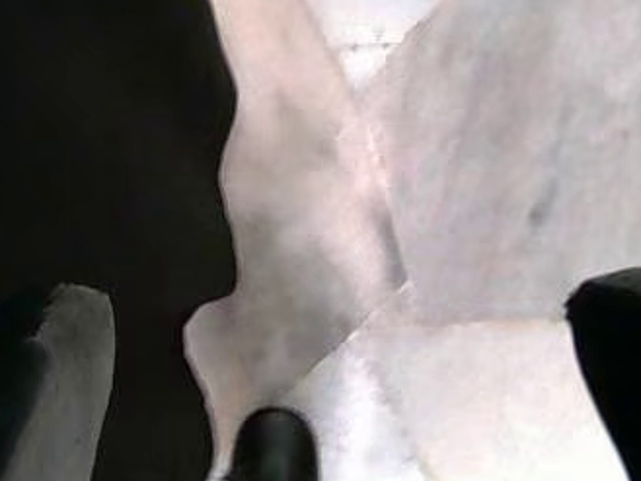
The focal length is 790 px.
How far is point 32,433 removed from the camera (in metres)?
0.07

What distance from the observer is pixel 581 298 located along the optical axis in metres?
0.10

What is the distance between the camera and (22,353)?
72 mm

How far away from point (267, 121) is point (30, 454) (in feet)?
2.00

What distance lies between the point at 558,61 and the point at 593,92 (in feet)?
0.12

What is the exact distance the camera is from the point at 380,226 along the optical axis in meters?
0.66

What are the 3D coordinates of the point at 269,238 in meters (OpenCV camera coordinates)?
(-0.043, -0.003, 0.656)

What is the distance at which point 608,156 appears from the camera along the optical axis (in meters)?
0.67

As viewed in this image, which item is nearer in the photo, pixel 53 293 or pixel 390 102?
pixel 53 293

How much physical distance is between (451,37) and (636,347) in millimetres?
610

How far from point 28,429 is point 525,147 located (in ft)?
2.10

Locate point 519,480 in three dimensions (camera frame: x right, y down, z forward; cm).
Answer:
(15.6, 19.0, 65.1)

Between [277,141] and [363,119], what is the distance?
2.90 inches

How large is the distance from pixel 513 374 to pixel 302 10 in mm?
348

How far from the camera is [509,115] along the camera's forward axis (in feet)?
2.19

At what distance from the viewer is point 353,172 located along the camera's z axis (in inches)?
25.99

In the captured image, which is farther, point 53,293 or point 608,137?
point 608,137

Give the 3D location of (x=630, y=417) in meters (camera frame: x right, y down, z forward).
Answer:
(0.034, 0.020, 0.092)

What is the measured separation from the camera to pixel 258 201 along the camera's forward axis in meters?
0.66

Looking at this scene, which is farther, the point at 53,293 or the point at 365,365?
the point at 365,365

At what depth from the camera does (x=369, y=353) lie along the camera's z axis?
65.3cm
